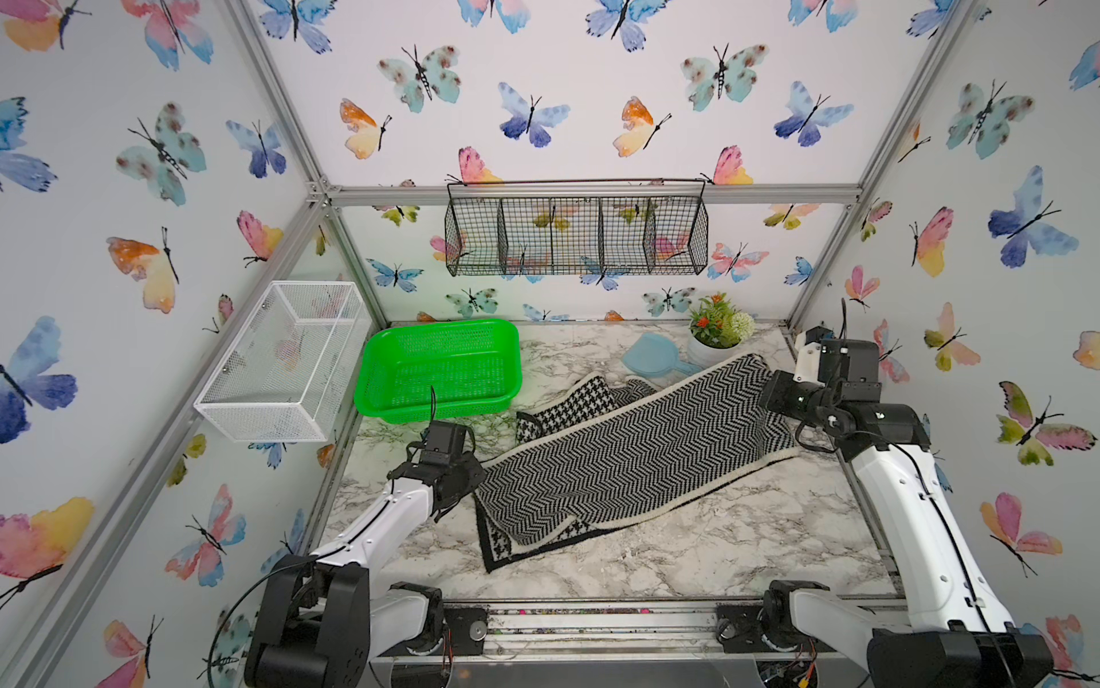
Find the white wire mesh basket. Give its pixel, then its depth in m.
(294, 352), 0.779 m
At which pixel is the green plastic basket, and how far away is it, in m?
(413, 372), 1.123 m
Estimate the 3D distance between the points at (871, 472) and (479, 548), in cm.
67.3
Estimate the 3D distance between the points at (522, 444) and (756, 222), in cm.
76.2
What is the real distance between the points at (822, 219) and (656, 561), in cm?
86.1
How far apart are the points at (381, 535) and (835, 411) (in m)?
0.562
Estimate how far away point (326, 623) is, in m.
0.448
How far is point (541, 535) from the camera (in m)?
0.850
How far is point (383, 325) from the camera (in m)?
1.247
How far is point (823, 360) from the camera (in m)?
0.586
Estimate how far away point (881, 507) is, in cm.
47.4
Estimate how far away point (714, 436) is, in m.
0.824
